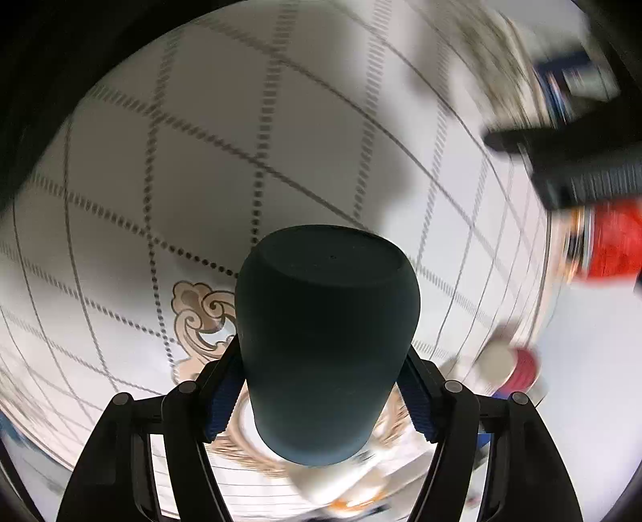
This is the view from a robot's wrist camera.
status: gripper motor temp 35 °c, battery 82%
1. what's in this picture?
a dark teal, rounded cup-shaped object sits between the black fingers of a gripper, above a white surface with a dotted grid pattern.
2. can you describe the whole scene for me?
a wide-angle view looks down at a white surface with a grey grid pattern and an ornate brown scroll design. a smooth dark teal object is in the middle, with black gripper fingers reaching in from the bottom. off to the right there's a black piece of equipment, something bright red and a few other blurry items.
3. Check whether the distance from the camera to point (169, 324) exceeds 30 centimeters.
no
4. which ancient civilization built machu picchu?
the inca
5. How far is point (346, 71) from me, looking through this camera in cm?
10.6 centimeters
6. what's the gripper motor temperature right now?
35 °c
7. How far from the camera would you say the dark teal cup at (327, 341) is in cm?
6.5 centimeters
